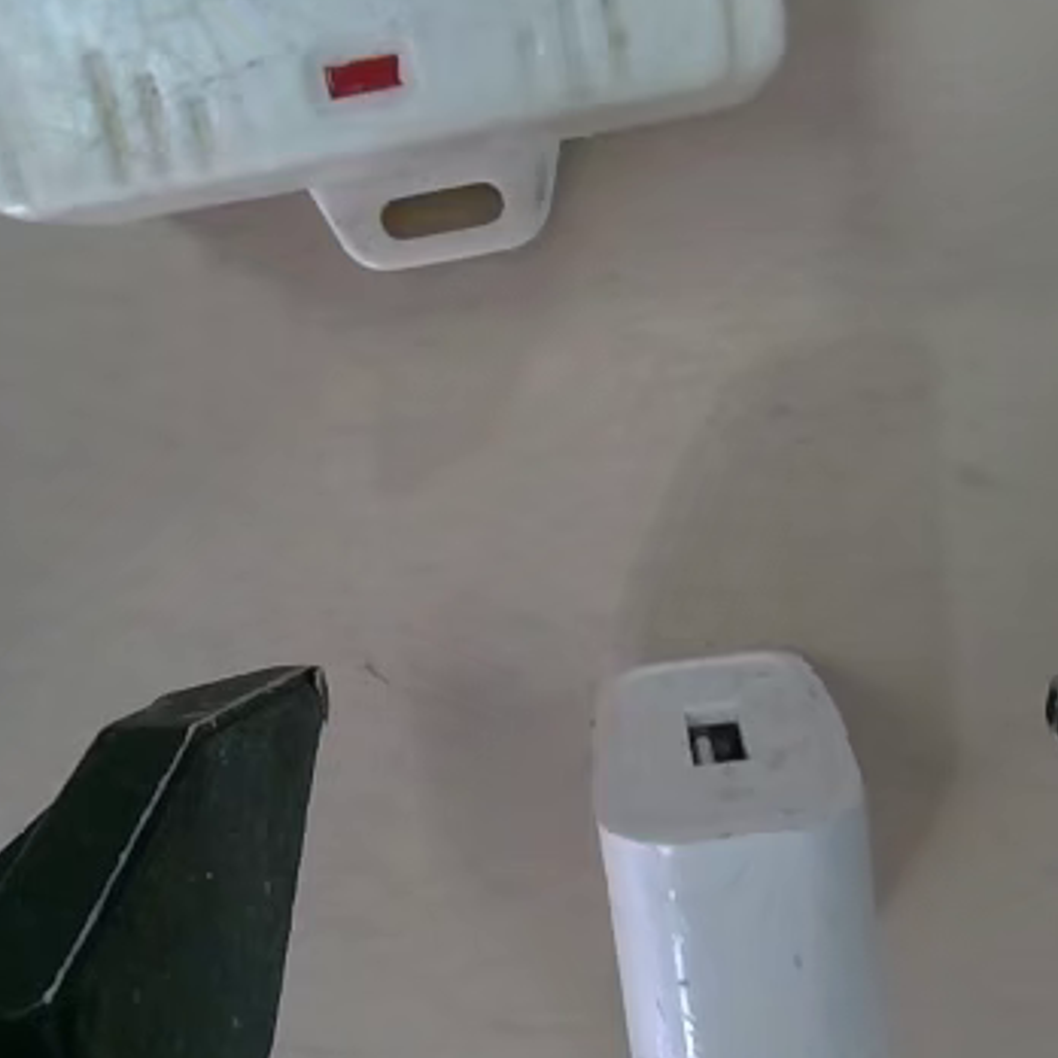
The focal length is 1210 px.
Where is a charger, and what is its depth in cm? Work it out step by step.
Position in the image: (743, 925)
Edges: (620, 979), (878, 956)
Apparent size = √((878 − 620)² + (979 − 956)²) = 259 px
Physical size ≈ 2.2 cm
Depth = focal length × physical size ÷ apparent size = 1210 × 2.2 ÷ 259 = 10.3 cm
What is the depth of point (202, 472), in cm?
12.0
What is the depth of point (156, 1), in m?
0.081
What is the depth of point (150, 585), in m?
0.123
